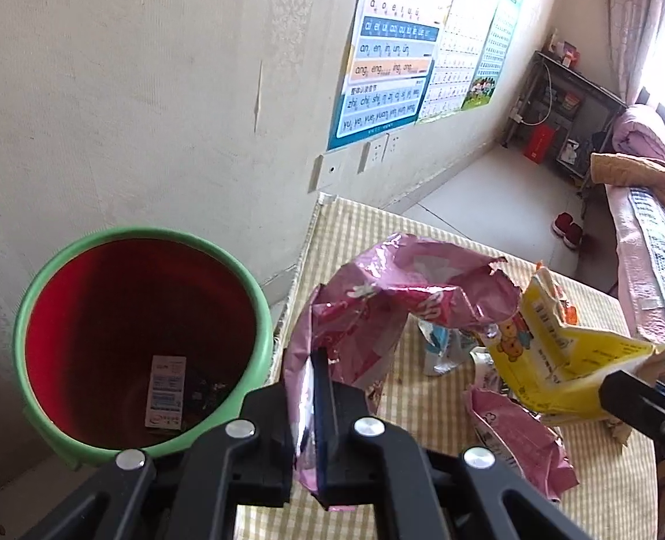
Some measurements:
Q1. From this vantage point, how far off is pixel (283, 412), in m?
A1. Roughly 0.083 meters.

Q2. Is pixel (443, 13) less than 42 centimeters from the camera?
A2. No.

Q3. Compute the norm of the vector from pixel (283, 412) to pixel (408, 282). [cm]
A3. Roughly 6.8 centimeters.

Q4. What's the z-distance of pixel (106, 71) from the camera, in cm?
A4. Roughly 27.2 centimeters.

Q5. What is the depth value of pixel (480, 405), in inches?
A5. Roughly 10.8 inches.

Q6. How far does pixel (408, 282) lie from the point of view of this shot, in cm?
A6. Roughly 12.8 centimeters.

